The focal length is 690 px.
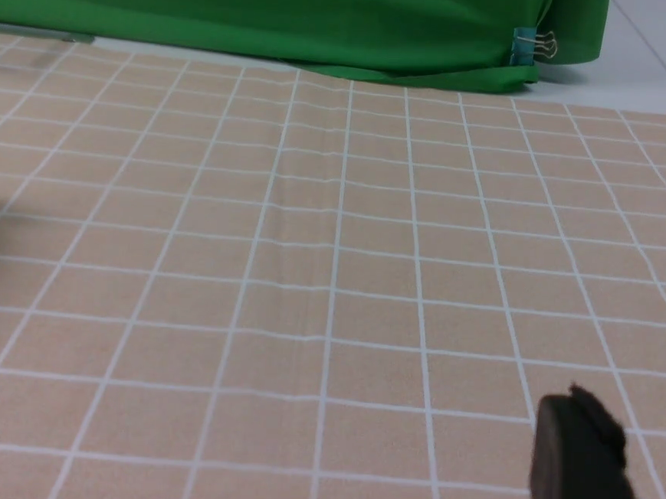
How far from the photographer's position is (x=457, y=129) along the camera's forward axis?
0.571 meters

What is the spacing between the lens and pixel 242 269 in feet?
1.286

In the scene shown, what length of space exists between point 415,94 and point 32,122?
1.015ft

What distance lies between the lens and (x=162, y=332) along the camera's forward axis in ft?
1.133

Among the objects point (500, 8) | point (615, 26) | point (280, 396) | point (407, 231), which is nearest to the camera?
point (280, 396)

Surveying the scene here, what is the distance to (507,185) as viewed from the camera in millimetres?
501

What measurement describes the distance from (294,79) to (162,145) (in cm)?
17.0

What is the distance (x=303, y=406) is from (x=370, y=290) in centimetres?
9.3

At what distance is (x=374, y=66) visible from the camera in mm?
648

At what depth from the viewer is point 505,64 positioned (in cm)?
65.0

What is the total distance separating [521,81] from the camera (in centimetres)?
65.1

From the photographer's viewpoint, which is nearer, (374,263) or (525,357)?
(525,357)

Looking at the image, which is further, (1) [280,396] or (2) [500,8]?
(2) [500,8]

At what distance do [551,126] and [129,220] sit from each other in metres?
0.365

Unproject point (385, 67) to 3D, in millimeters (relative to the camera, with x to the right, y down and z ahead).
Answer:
(49, -169, 648)

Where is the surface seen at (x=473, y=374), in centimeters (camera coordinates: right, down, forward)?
(6.9, 6.2, 33.9)

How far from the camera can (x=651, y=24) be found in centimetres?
89.8

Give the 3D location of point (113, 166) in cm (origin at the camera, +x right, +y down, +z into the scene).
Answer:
(-14.2, -5.4, 46.6)

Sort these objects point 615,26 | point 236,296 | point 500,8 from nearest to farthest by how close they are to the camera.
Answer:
point 236,296 < point 500,8 < point 615,26

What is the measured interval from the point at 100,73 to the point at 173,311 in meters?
0.305

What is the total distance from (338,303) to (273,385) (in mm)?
69

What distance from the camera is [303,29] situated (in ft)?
2.091

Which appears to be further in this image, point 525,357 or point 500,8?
point 500,8
